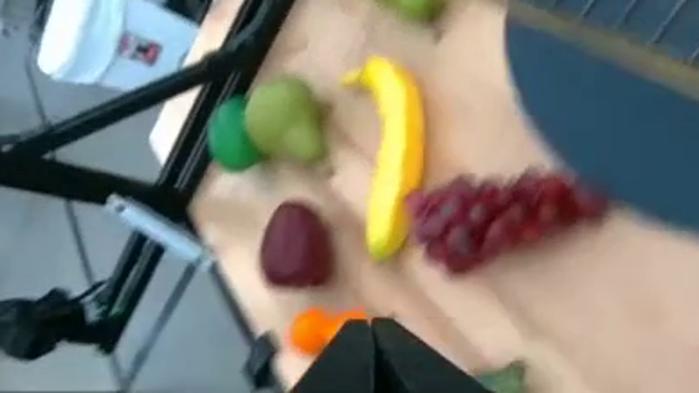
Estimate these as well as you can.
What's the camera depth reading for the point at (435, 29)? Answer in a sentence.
Relative to the camera, the point at (435, 29) sits at a depth of 0.529m.

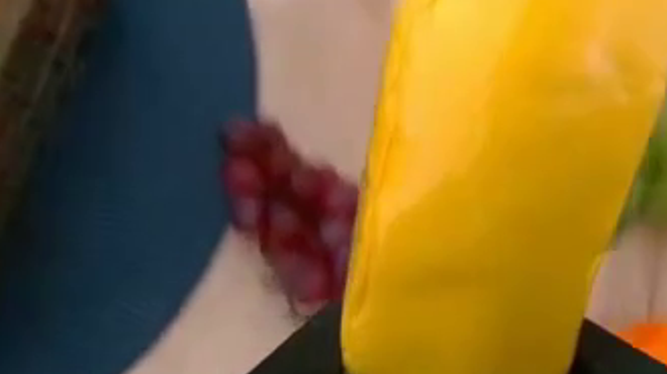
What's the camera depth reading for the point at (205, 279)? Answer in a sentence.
Relative to the camera, the point at (205, 279) sits at a depth of 0.305m.

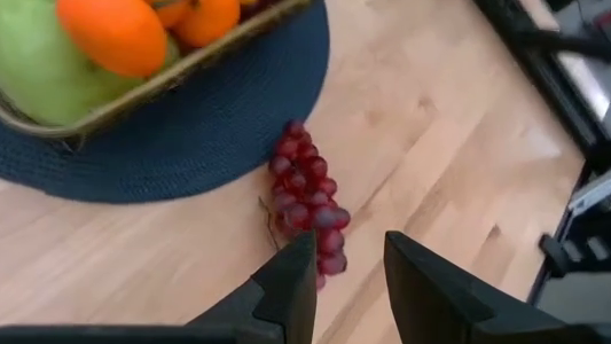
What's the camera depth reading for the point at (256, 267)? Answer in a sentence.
Relative to the camera, the point at (256, 267) sits at a depth of 0.295m.

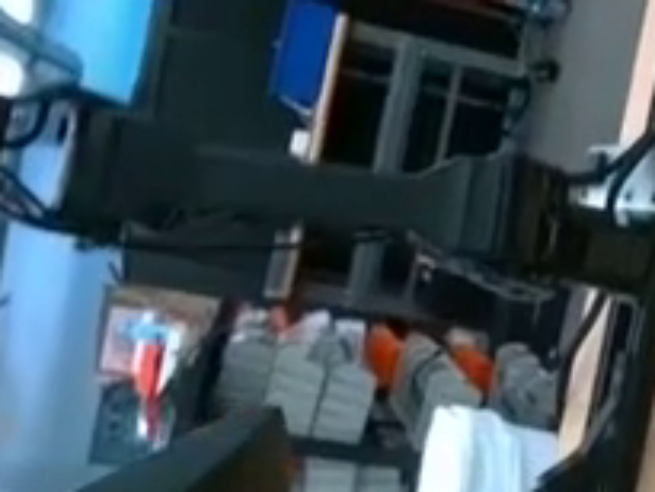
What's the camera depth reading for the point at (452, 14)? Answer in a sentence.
Relative to the camera, the point at (452, 14) sits at a depth of 4.503m.

